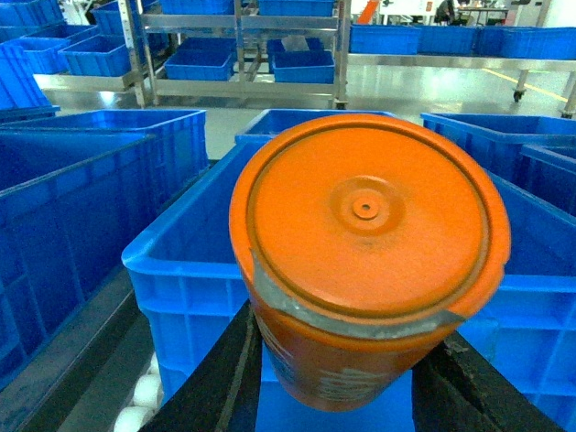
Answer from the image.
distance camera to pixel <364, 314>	57 mm
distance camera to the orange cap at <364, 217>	62 mm
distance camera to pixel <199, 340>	222 mm
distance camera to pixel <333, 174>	66 mm
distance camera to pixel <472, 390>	68 mm
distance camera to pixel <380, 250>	60 mm
